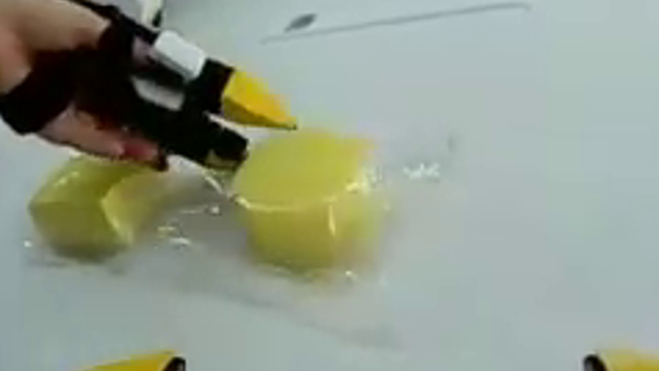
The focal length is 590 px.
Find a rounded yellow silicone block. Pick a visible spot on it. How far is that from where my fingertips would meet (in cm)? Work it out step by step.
Where the fingertips would meet: at (431, 344), depth ≈ 12.8 cm
Rounded yellow silicone block: at (308, 197), depth ≈ 29.5 cm
Ahead = object depth − fingertip depth = 29.5 − 12.8 = 16.7 cm
Right of the fingertips ≈ -4.9 cm
Down from the fingertips ≈ -0.8 cm
Total distance = √(ahead² + right² + down²) = √(16.7² + (-4.9)² + (-0.8)²) = 17.4 cm
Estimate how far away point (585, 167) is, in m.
0.31
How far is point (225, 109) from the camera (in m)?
0.35
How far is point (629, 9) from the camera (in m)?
0.46
